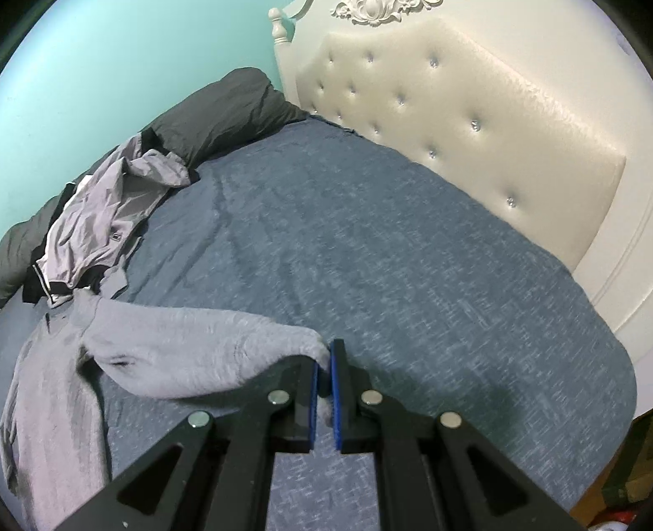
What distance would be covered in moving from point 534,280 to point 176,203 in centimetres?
80.8

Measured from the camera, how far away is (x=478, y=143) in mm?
313

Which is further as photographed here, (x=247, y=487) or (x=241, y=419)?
(x=241, y=419)

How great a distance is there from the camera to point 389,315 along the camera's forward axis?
276mm

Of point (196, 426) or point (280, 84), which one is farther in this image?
point (280, 84)

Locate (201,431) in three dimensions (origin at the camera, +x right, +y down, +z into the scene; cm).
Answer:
(-3.7, 4.9, 5.7)

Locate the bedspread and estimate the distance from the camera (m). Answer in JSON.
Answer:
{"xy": [386, 254], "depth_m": 0.339}

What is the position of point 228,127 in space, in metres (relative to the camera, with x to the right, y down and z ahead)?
(-0.315, -0.452, 0.698)

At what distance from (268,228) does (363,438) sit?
1.362ft

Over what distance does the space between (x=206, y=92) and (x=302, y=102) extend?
37.4 centimetres

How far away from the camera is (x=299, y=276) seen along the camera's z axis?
0.352 m

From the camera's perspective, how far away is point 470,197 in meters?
0.375

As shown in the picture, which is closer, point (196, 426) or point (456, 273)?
point (196, 426)

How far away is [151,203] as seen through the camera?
24.45 inches

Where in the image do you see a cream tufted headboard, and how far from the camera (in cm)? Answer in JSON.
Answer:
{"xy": [469, 120], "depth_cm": 30.4}

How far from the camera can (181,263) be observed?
1.402 feet

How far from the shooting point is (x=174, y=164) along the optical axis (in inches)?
26.33

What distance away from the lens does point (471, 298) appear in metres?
0.260

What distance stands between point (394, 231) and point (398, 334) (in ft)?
0.544
